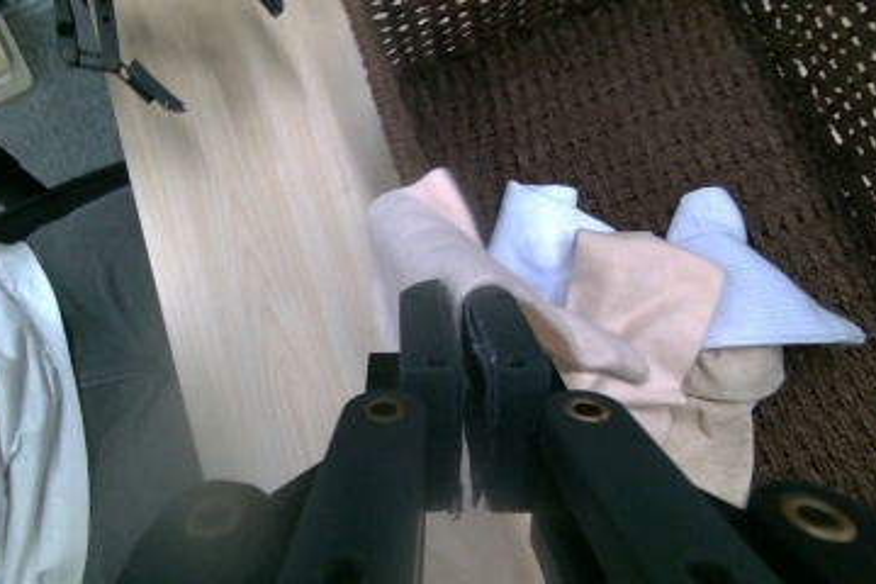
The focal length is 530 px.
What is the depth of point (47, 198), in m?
0.59
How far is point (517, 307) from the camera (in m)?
0.10
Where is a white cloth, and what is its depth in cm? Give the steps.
Pixel: (745, 285)
Opposite edges: (703, 339), (775, 266)
Size in the image = √((775 − 703)² + (339 − 266)²) = 103 px
True size ≈ 5.9 cm
Distance from the camera = focal length × true size ÷ size in the image = 530 × 5.9 ÷ 103 = 30.4 cm
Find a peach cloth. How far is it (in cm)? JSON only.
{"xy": [624, 302], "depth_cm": 28.5}
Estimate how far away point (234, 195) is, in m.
0.38
